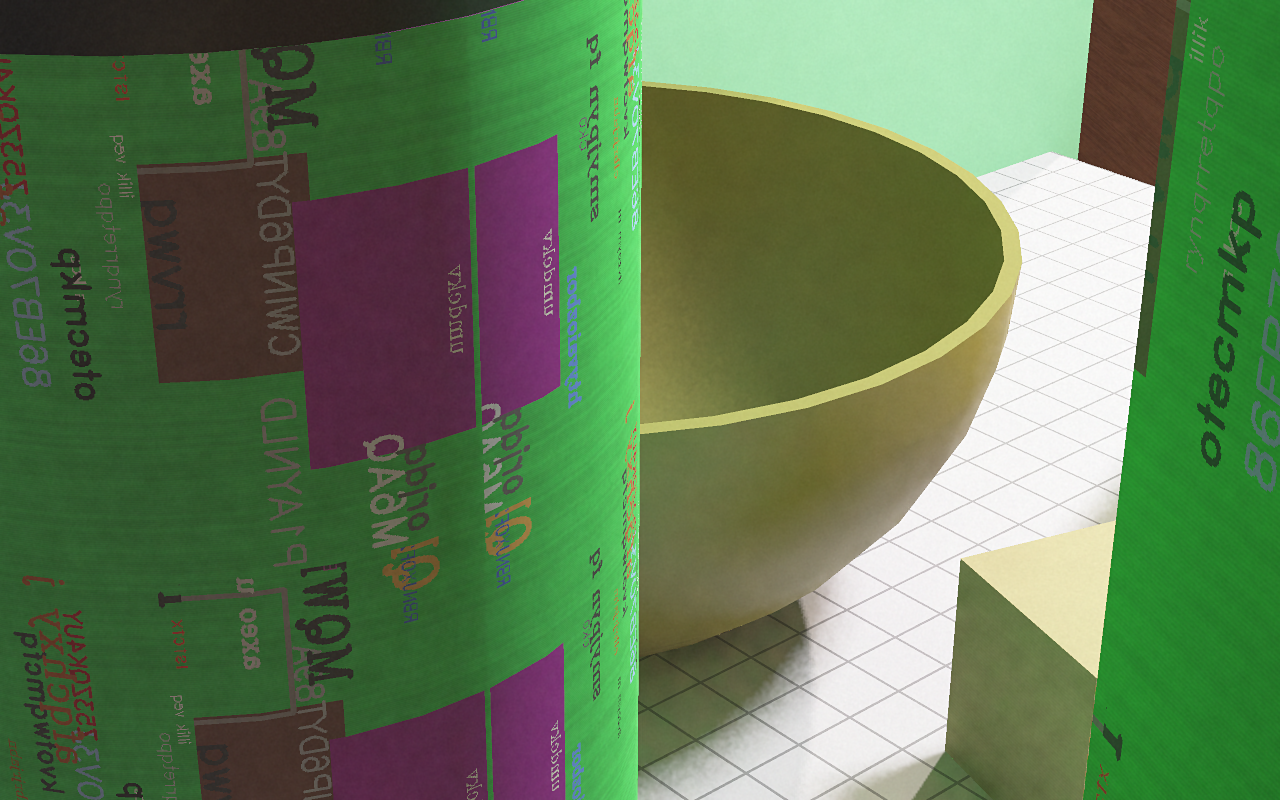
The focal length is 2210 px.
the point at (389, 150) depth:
184 millimeters
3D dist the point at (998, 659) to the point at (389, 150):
178 millimeters
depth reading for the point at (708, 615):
344 millimeters
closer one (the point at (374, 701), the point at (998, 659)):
the point at (374, 701)
